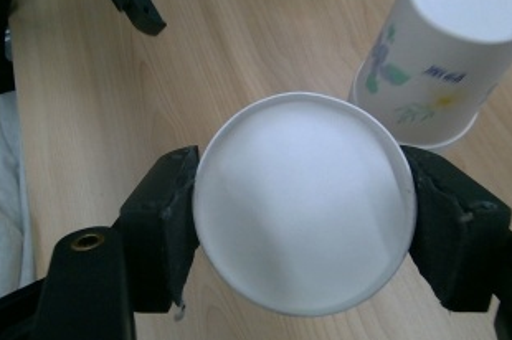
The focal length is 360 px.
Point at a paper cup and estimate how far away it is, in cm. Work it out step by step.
Position in the image: (304, 192)
Endpoints: (304, 93), (304, 314)
Span in pixels = 314 − 93 = 221 px
Real span ≈ 4.6 cm
Depth = focal length × real span / span in pixels = 360 × 4.6 / 221 = 7.5 cm
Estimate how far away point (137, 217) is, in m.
0.063
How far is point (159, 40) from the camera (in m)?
0.362
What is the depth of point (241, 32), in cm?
35.8
